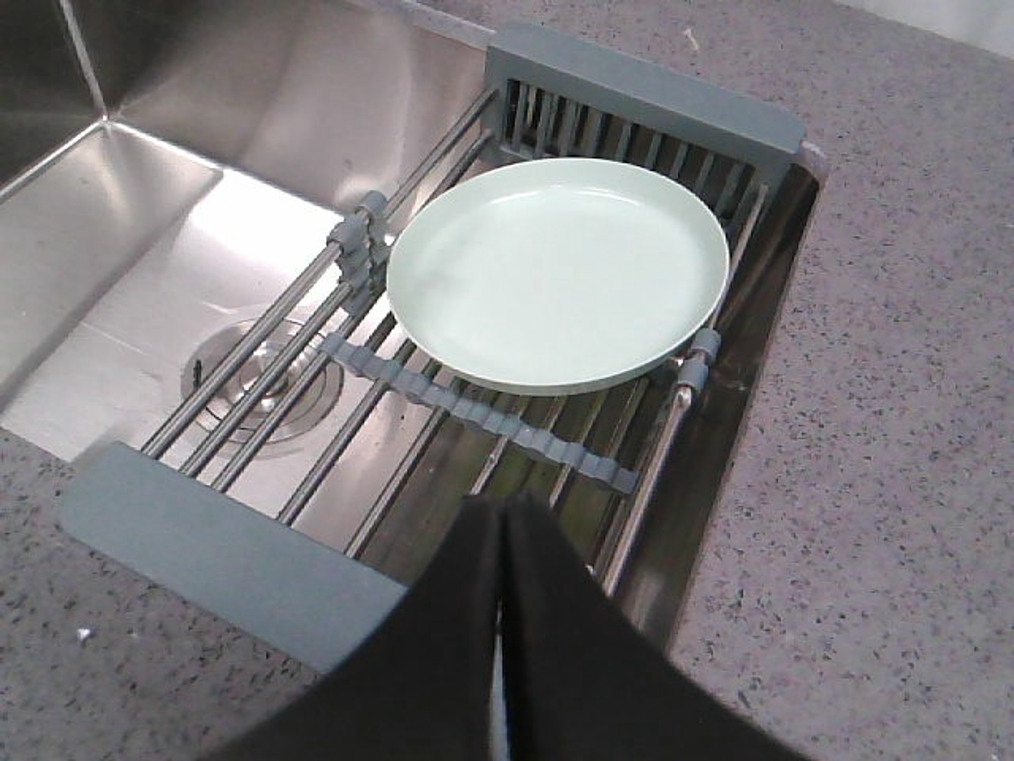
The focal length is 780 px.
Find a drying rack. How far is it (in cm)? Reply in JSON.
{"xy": [561, 95], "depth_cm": 48.2}
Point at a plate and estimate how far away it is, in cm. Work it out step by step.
Pixel: (555, 276)
Endpoints: (387, 276), (726, 276)
Size in pixels = 726 − 387 = 339 px
Actual size ≈ 17.1 cm
Distance from the camera = focal length × actual size ÷ size in pixels = 780 × 17.1 ÷ 339 = 39.3 cm
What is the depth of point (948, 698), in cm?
25.4
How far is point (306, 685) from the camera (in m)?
0.241
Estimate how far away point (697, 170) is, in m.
0.475
